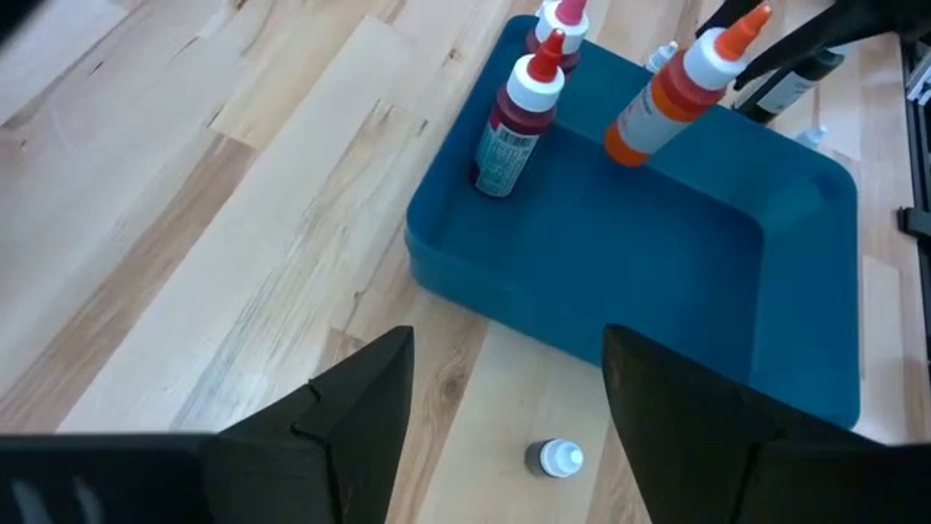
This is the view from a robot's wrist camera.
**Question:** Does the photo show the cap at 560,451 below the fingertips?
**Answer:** Yes.

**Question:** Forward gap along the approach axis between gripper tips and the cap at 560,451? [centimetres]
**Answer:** 8.8 cm in the pointing direction.

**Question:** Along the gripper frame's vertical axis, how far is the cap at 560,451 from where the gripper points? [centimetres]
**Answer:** The gripper's vertical error to the cap at 560,451, expressed in its own frame, is 10.7 cm down.

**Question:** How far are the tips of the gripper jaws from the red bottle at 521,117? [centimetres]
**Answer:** 17.5 cm from the fingertips.

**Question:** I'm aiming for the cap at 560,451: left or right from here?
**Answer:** I'd say right.

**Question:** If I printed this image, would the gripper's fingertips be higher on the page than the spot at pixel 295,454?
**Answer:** Yes.

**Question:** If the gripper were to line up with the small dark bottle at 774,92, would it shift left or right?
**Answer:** right

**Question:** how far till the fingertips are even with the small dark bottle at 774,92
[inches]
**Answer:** 12.1 in or so.

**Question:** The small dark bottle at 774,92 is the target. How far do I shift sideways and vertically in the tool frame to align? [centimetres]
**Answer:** It's 23.6 cm to the right and 5.9 cm up.

